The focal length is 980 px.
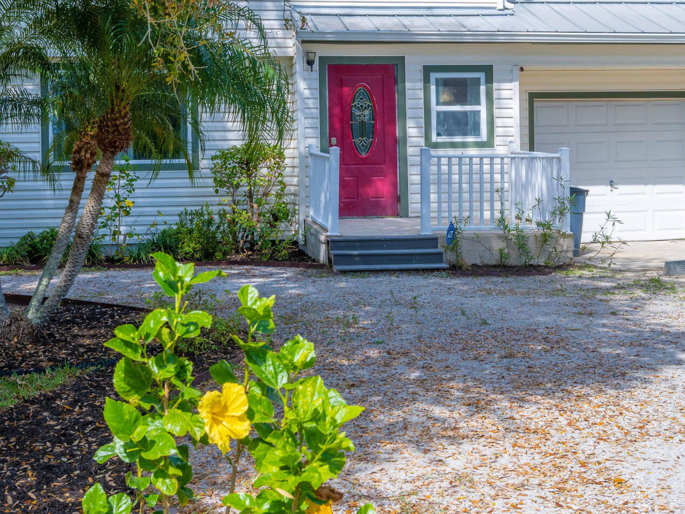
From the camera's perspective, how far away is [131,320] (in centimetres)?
828

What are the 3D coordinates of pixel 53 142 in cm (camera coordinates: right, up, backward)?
(-235, 94, -797)

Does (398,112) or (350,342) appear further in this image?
(398,112)

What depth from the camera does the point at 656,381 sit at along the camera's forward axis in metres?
6.45

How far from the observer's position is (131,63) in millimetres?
6425

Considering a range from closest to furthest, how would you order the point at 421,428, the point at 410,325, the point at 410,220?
the point at 421,428
the point at 410,325
the point at 410,220

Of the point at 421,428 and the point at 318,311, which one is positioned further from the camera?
the point at 318,311

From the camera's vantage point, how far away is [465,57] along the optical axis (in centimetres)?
1322

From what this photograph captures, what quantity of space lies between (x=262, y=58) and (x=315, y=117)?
19.5 ft

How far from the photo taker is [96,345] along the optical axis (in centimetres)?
730

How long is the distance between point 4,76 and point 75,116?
0.56 meters

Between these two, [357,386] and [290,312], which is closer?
[357,386]

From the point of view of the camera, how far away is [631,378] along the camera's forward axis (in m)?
6.54

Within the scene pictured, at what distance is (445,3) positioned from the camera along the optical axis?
13.8 meters

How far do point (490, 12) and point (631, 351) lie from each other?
7.67m

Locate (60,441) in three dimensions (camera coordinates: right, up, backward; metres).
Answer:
(-1.43, -0.93, -5.14)

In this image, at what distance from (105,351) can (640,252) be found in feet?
28.6

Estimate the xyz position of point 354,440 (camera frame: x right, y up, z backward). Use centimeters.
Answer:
(7, -96, -535)

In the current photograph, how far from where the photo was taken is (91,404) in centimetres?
577

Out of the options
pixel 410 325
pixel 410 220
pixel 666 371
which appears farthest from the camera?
pixel 410 220

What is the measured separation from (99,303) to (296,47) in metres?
5.31

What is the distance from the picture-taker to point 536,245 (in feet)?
39.6

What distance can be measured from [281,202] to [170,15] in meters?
7.86
